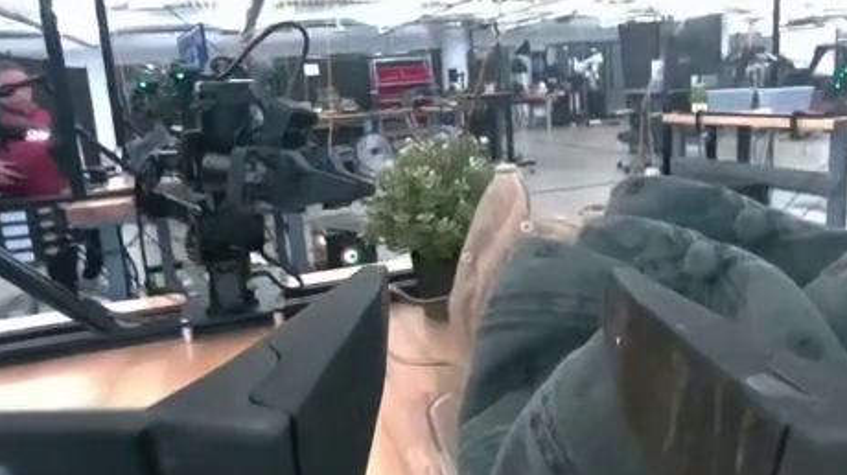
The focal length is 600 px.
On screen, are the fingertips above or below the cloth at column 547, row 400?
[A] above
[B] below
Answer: A
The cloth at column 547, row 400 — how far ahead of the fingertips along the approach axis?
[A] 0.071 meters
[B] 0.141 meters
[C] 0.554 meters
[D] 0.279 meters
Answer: A
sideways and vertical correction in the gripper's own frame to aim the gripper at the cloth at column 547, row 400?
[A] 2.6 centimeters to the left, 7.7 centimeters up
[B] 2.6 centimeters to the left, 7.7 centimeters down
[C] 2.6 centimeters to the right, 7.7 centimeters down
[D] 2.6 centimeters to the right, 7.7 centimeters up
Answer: C
